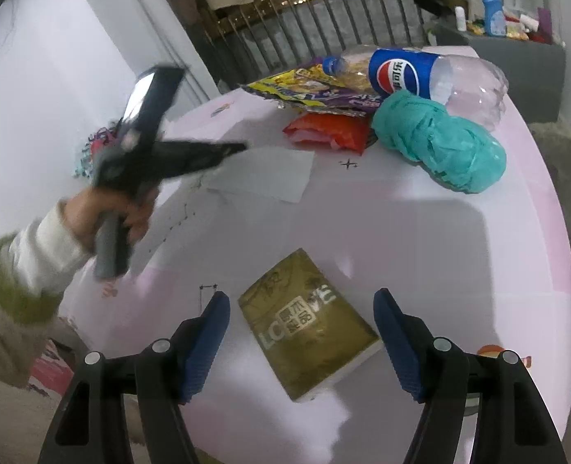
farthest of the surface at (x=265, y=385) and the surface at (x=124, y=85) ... The surface at (x=124, y=85).
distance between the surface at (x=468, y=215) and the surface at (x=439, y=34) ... 1.136 m.
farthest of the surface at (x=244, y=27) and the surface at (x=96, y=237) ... The surface at (x=244, y=27).
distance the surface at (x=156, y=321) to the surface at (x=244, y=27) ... 2.637 m.
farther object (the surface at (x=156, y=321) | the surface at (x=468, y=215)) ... The surface at (x=156, y=321).
